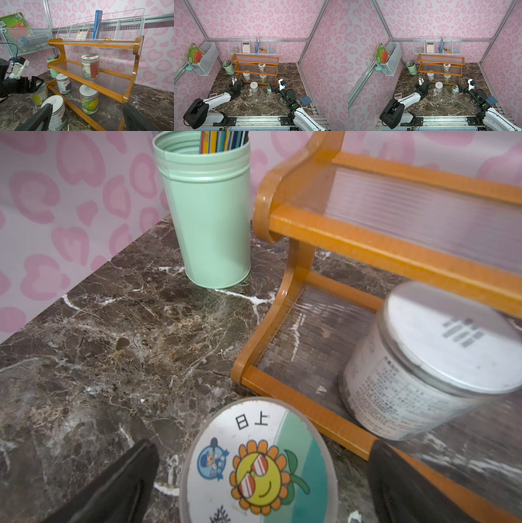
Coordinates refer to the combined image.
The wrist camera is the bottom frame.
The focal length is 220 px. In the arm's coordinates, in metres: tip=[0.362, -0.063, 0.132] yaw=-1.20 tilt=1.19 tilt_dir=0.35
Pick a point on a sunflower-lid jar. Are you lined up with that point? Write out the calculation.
Sunflower-lid jar: pixel (255, 474)
Where the gripper would land if it went straight down: (257, 466)
Gap right in the image ≈ -0.001 m
Gap up in the image ≈ -0.004 m
Image right, in the arm's axes = (cos(yaw), sin(yaw)) = (cos(-1.20), sin(-1.20)) = (0.362, -0.932)
Image up, in the arm's axes = (-sin(yaw), cos(yaw)) = (0.932, 0.362)
Move = gap right * image right + gap up * image up = -0.001 * (0.362, -0.932) + (-0.004) * (0.932, 0.362) = (-0.004, -0.001) m
Goal = tip + move = (0.362, -0.063) + (-0.004, -0.001) = (0.358, -0.064) m
Length of the move = sqrt((-0.004)^2 + (-0.001)^2) = 0.004 m
Lined up (within 0.02 m)? 0.004 < 0.02, so yes
